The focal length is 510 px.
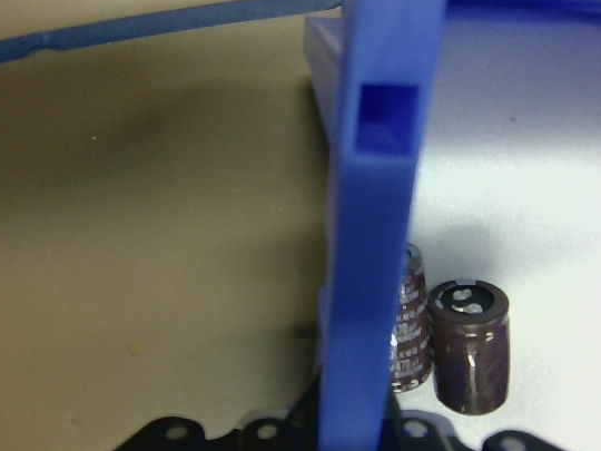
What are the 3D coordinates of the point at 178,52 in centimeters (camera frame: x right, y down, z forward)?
(-6.0, -8.5, 25.3)

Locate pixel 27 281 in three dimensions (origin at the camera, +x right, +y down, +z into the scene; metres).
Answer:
(-0.147, 0.030, 0.277)

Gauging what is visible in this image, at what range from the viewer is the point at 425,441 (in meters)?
0.105

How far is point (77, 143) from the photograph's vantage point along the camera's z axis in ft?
0.854

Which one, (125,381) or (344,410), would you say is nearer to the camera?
(344,410)

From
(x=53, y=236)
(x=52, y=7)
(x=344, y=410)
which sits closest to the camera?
(x=344, y=410)

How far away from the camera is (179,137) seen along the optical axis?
0.263 m

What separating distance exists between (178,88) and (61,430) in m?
0.209

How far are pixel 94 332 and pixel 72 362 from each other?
2.3 cm

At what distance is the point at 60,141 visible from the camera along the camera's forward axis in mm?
260

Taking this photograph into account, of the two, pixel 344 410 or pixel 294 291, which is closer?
pixel 344 410

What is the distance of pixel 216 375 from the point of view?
0.984 feet

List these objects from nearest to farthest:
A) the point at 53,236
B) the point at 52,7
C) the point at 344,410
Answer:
1. the point at 344,410
2. the point at 52,7
3. the point at 53,236

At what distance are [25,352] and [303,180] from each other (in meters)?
0.182

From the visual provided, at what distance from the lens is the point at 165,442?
104 millimetres

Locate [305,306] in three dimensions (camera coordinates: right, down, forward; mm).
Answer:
(3, 46, 294)

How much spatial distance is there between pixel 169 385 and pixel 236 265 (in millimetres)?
83

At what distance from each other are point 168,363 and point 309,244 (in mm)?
107

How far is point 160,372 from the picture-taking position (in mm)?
296

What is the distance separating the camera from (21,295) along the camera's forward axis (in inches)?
10.98

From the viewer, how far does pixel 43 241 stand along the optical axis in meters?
0.272

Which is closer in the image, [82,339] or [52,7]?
[52,7]

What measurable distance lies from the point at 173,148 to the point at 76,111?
5.0cm
